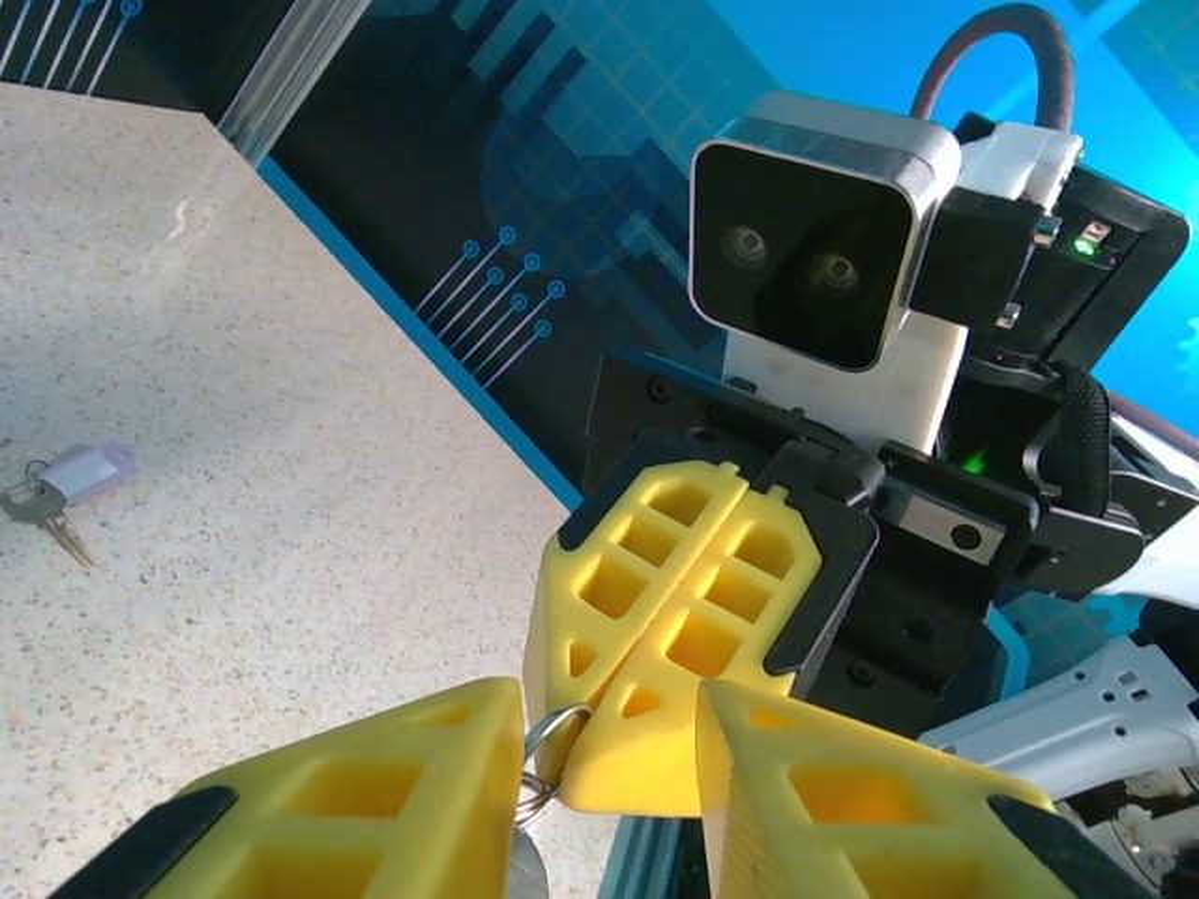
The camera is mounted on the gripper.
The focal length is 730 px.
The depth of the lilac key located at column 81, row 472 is 14.9 inches.
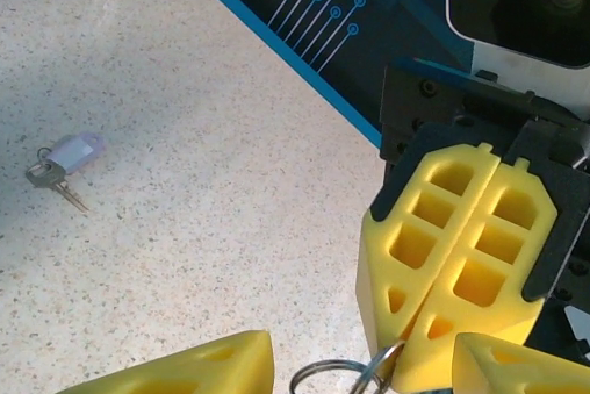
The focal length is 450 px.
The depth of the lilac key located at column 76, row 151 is 14.7 inches.
